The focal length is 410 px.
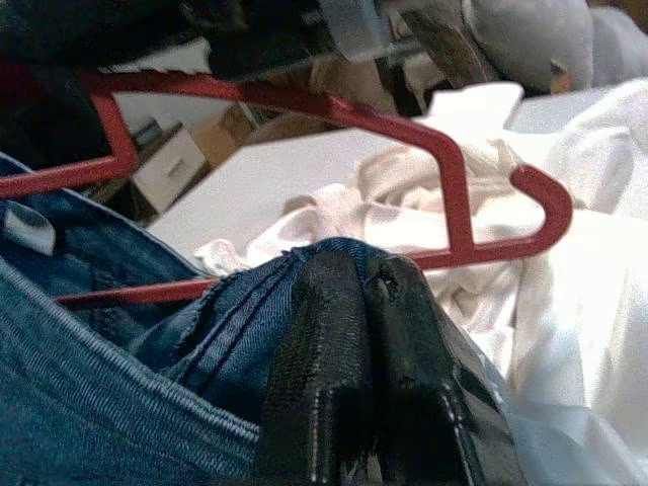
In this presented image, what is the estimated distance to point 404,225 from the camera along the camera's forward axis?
0.264m

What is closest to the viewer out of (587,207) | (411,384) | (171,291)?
(411,384)

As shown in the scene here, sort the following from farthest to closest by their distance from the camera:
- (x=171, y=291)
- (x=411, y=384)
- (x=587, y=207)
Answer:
(x=587, y=207)
(x=171, y=291)
(x=411, y=384)

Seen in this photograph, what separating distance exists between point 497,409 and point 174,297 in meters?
0.123

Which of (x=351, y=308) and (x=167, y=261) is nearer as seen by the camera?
(x=351, y=308)

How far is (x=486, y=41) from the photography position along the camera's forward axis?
2.436ft

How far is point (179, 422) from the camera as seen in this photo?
82 millimetres

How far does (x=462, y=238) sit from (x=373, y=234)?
0.137 meters

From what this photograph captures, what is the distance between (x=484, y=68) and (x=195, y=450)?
86.1cm

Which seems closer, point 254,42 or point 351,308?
point 351,308

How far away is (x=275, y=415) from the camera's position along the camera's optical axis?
57 millimetres

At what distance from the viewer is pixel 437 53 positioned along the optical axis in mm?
779

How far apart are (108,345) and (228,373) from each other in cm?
2.8

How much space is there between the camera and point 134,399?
0.086 m

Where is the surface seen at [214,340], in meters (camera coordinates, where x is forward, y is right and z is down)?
(0.106, -0.029, 0.026)

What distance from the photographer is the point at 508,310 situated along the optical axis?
7.31 inches

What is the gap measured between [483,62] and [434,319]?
84.1cm

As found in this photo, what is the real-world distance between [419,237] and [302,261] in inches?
6.34

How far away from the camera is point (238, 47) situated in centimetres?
9.9

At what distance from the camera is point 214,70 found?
10.5 cm

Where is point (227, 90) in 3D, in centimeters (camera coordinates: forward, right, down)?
(11.3, -2.7, -4.2)

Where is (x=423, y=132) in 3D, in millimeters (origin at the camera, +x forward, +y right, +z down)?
(118, 28, -32)
